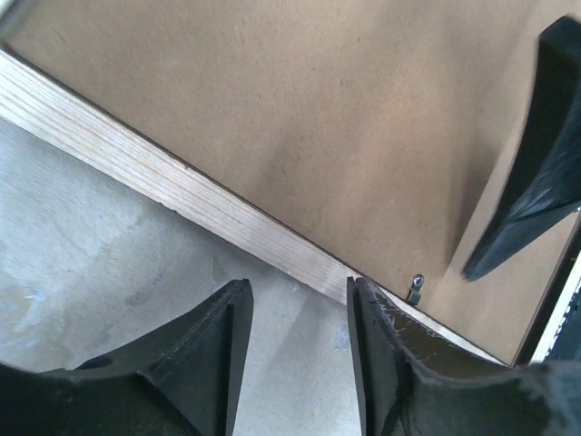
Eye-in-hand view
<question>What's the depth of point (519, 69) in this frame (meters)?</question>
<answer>Approximately 0.212 meters</answer>
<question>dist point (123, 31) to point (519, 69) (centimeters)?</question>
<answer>Approximately 20.3 centimeters</answer>
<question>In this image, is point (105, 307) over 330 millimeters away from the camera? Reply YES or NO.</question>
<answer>NO</answer>
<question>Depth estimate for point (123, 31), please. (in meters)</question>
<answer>Approximately 0.134 meters</answer>
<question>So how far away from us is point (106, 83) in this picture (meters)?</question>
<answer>Approximately 0.134 meters</answer>
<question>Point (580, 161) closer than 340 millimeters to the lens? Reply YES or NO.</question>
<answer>YES</answer>
